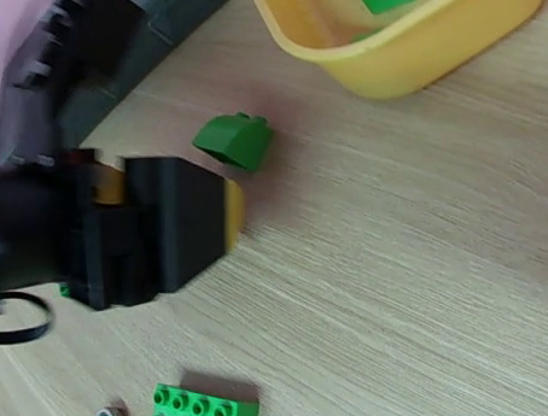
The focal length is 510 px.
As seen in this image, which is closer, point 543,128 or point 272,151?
point 543,128

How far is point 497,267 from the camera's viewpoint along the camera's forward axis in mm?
213

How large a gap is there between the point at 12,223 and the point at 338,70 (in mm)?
166

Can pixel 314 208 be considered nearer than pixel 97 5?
No

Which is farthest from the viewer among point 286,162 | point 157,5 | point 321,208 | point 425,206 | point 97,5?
point 157,5

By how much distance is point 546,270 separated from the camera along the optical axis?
0.20 m

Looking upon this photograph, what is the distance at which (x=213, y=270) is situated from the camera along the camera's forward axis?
0.31 meters

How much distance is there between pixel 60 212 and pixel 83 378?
0.671ft

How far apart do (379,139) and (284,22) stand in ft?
0.27

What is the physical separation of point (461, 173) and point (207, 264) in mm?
130

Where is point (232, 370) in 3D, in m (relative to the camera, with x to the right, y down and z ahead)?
(-0.024, 0.092, 0.278)

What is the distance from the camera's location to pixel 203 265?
22.9cm

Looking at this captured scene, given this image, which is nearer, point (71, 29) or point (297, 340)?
point (71, 29)

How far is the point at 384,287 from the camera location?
0.24 m

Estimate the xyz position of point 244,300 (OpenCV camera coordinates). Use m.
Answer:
(-0.017, 0.053, 0.290)

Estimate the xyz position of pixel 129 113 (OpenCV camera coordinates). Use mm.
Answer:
(-126, -82, 426)

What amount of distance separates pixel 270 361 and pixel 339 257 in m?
0.07

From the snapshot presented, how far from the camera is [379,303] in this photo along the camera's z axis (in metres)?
0.24

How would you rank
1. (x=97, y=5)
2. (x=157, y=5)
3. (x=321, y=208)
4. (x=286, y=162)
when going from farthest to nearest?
(x=157, y=5)
(x=286, y=162)
(x=321, y=208)
(x=97, y=5)

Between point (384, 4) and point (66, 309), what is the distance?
13.18 inches

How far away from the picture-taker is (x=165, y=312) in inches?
12.74

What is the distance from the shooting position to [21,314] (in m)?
0.44

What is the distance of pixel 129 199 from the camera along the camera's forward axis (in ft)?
0.70
